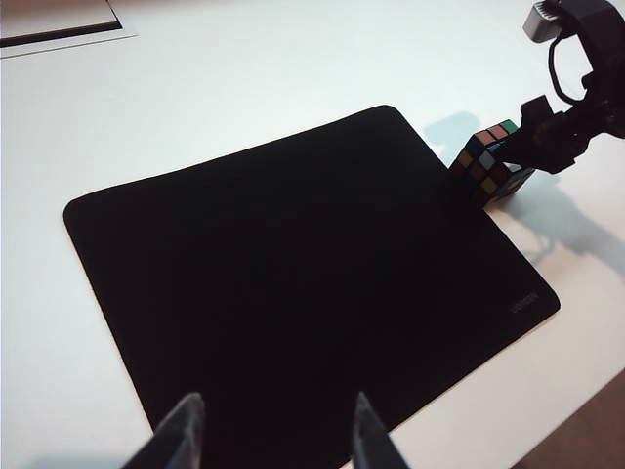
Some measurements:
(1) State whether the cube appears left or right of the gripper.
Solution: right
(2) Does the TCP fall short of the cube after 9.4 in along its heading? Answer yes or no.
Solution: yes
